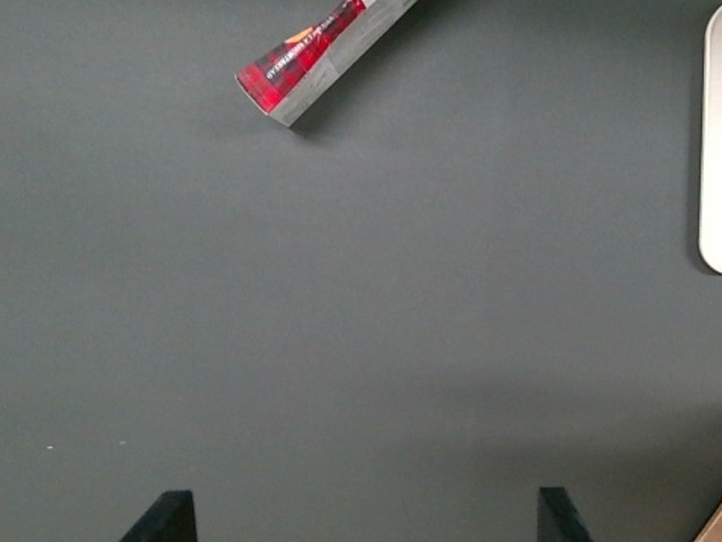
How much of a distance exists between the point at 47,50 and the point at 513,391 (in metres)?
0.587

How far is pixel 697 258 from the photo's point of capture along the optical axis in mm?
576

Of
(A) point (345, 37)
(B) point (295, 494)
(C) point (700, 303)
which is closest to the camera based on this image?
(A) point (345, 37)

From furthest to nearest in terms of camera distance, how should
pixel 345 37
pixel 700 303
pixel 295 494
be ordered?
1. pixel 295 494
2. pixel 700 303
3. pixel 345 37

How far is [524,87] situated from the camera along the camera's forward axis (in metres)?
0.579

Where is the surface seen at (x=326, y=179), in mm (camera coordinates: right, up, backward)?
(-34, 92, -607)

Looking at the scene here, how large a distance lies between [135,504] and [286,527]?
0.172 m

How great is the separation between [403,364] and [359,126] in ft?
0.812

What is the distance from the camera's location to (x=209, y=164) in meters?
0.617

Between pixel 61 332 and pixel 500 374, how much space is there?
1.544 feet

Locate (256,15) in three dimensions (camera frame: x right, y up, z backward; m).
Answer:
(-0.101, 0.250, -0.600)

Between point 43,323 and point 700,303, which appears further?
point 43,323

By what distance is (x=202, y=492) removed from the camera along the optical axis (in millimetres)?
651

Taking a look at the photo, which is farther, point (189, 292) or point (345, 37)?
point (189, 292)

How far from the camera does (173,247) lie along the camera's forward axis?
628mm

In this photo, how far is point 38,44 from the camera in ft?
2.042

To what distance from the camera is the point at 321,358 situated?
0.624 m

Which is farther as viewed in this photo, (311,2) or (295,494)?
(295,494)

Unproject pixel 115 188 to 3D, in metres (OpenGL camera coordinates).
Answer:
(-0.251, 0.084, -0.628)

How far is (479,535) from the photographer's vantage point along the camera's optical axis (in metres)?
0.624

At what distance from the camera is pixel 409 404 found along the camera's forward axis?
2.031 feet

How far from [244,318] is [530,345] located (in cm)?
30.2

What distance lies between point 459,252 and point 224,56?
11.97 inches
